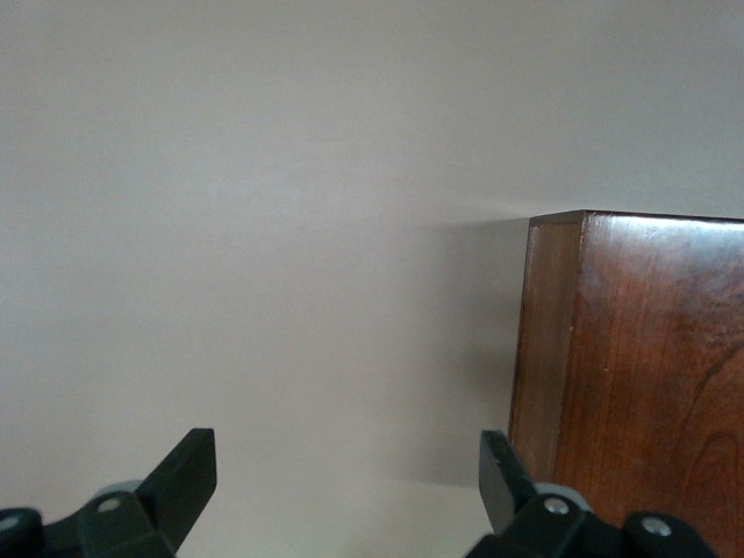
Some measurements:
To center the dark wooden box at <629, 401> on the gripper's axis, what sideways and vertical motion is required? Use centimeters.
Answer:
25.7 cm right; 7.6 cm down
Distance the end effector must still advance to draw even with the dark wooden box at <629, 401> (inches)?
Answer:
10.4 in
